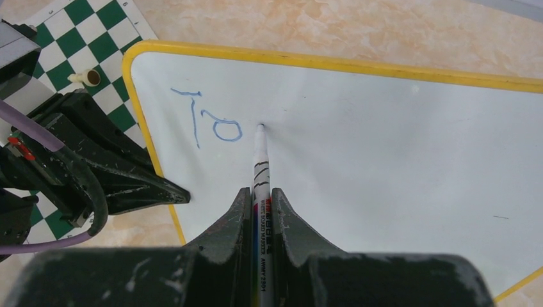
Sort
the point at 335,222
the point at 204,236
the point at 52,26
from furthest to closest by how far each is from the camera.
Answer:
1. the point at 52,26
2. the point at 335,222
3. the point at 204,236

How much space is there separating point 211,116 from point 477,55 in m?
0.380

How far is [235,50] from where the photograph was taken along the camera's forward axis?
0.526 ft

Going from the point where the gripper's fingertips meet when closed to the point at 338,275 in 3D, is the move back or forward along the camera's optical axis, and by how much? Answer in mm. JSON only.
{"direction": "back", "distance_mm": 117}

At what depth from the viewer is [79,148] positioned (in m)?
0.208

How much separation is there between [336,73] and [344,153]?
0.197 ft

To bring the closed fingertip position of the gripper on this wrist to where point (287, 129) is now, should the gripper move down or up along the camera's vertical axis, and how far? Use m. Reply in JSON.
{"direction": "up", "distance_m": 0.038}

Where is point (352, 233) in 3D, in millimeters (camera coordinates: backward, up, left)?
(-250, -70, -73)

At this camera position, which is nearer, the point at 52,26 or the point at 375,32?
the point at 375,32

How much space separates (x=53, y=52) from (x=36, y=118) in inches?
11.77

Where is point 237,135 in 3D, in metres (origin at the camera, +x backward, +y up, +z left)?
(-0.200, 0.014, 0.025)

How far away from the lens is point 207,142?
8.25 inches

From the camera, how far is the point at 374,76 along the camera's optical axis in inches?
6.05

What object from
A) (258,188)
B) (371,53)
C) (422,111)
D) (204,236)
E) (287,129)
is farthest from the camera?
(371,53)

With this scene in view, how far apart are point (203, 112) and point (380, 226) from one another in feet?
0.572

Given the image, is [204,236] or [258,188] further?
[258,188]

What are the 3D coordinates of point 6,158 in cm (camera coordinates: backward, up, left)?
(-20.7, -0.2, 20.1)

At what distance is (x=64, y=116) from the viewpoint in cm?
20.0

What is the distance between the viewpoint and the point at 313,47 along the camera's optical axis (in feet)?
1.269

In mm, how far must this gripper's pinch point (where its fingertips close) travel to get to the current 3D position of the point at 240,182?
87

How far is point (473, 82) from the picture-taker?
5.73 inches

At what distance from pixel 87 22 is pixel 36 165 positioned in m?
0.319

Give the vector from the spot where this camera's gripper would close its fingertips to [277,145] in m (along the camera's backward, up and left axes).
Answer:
(-0.050, 0.028, -0.008)

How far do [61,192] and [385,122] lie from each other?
0.829ft

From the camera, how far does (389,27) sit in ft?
1.252

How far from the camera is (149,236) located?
0.378 meters
